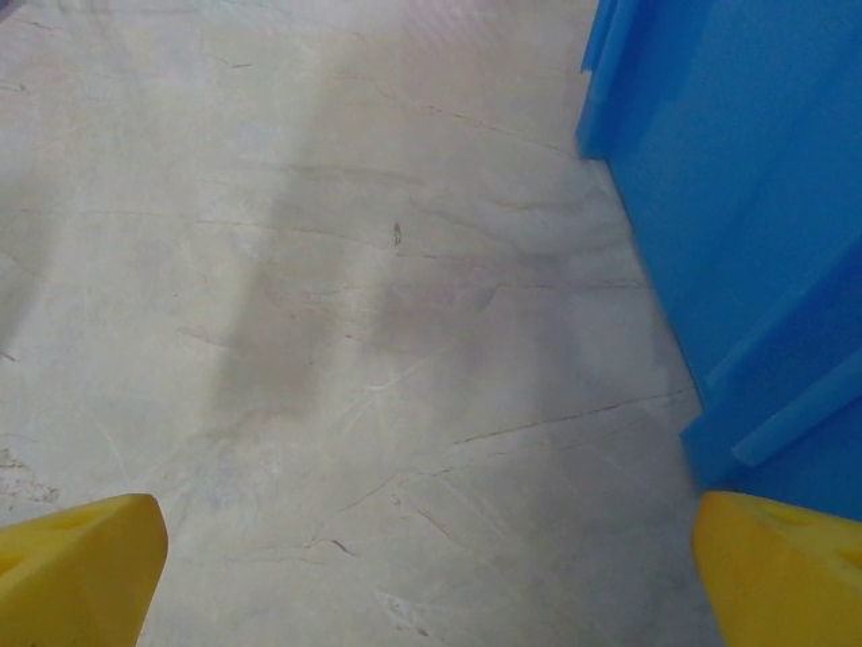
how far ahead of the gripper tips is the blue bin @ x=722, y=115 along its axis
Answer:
7.1 centimetres
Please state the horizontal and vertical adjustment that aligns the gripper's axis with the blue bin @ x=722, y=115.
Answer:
right: 7.4 centimetres, then up: 6.2 centimetres
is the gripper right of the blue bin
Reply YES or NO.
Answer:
NO
